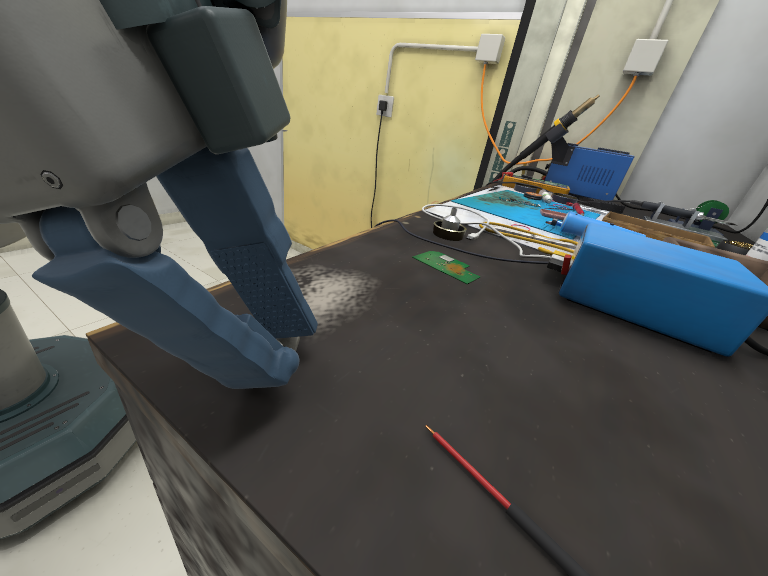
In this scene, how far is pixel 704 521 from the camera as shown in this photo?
0.145 meters

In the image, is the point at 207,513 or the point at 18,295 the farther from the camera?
the point at 18,295

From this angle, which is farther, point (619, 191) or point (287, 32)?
point (287, 32)

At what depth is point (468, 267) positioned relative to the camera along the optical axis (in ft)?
1.200

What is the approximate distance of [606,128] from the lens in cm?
106.0

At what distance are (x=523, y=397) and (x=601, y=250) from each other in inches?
7.11

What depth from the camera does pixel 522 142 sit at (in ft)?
3.953

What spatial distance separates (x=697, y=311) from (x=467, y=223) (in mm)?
299

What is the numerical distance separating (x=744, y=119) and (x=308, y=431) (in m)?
1.420

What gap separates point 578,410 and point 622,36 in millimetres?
1307

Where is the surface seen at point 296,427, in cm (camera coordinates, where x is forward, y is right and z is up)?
(15.6, -4.4, -7.0)

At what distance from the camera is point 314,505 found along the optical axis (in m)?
0.127

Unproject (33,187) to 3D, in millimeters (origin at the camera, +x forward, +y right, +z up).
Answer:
(71, -80, 23)

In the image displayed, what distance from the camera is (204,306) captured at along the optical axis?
109 mm

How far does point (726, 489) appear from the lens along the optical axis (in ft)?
0.528

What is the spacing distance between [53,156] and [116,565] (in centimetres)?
98.0

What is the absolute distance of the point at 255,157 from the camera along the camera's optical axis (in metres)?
2.075

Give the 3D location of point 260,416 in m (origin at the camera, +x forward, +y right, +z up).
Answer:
(0.158, -0.063, -0.065)

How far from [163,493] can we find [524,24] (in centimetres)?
151.6

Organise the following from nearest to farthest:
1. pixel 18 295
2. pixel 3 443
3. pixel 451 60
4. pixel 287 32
pixel 3 443 < pixel 451 60 < pixel 18 295 < pixel 287 32

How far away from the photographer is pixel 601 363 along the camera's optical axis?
0.788 feet

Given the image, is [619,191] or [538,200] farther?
[619,191]

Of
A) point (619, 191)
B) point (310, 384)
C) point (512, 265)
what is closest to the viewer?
point (310, 384)
